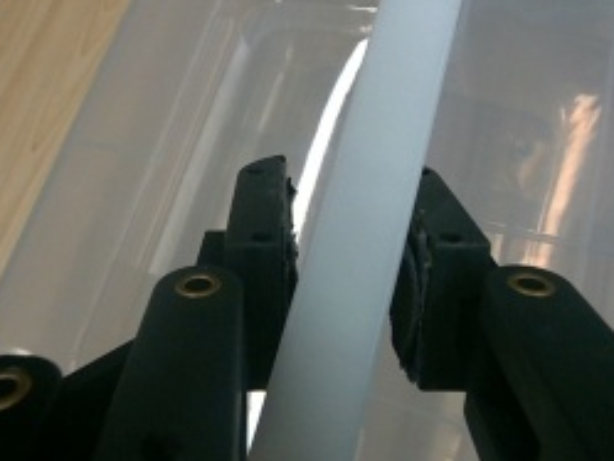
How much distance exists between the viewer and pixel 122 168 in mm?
338

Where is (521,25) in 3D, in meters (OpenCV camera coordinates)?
(0.144, -0.137, 0.355)

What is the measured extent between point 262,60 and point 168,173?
0.100m

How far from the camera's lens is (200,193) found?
331 mm

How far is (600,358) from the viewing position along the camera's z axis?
6.3 cm

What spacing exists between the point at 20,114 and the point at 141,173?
9.8 centimetres

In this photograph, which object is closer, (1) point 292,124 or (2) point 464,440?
(2) point 464,440

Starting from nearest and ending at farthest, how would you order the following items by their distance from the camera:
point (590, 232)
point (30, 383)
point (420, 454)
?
point (30, 383) → point (420, 454) → point (590, 232)

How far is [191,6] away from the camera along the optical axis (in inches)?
14.59

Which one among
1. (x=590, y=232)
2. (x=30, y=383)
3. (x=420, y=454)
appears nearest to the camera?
(x=30, y=383)

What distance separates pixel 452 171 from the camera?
1.076 feet

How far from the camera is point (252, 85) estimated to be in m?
0.351

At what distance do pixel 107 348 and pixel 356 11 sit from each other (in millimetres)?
271

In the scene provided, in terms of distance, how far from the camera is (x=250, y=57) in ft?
1.172

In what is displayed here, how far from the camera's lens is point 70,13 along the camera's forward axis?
1.224 ft

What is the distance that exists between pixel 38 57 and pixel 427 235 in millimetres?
368

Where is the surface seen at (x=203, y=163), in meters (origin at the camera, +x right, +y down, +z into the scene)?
(-0.066, -0.042, 0.337)

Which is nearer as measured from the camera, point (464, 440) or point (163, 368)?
point (163, 368)

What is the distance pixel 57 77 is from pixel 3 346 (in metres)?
0.179

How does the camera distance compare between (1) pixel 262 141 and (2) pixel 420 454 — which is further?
(1) pixel 262 141

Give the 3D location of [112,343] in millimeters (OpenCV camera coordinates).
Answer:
(-113, 65, 309)

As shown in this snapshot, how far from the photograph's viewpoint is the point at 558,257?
0.312 meters

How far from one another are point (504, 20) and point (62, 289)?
33.3 centimetres
